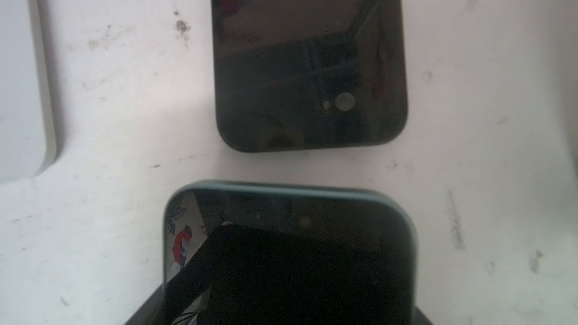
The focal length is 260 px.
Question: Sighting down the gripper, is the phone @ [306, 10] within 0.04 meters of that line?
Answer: No

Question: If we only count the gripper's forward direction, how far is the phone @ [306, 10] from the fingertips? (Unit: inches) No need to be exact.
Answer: About 2 inches

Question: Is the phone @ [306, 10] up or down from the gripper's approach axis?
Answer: Up

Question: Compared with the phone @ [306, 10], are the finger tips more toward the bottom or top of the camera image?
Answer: Bottom

